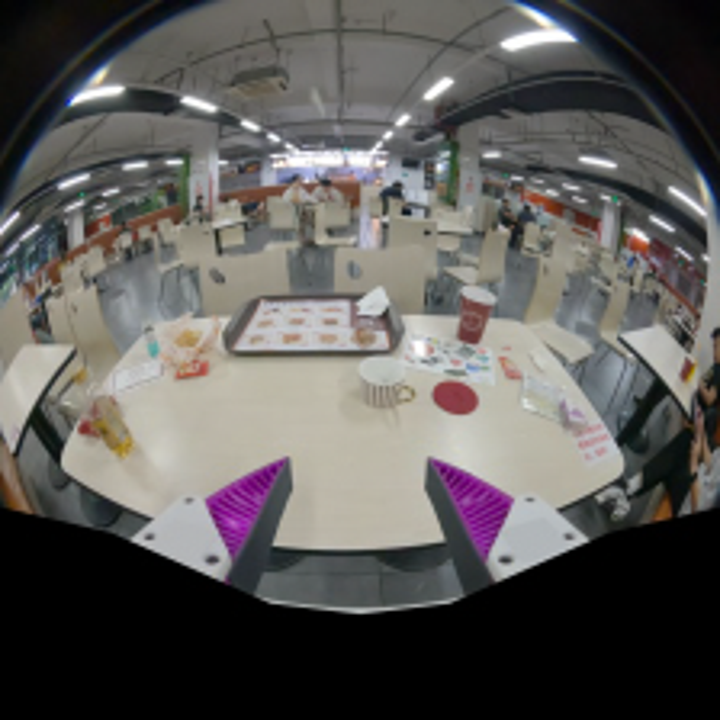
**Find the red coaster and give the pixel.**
[458, 400]

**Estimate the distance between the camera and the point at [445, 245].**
About 2.77 meters

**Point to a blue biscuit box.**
Not visible

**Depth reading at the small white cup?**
About 0.45 meters

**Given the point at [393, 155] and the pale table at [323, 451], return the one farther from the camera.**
The point at [393, 155]

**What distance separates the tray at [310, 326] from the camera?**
About 0.69 meters

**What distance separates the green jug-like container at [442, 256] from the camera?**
Not in the image

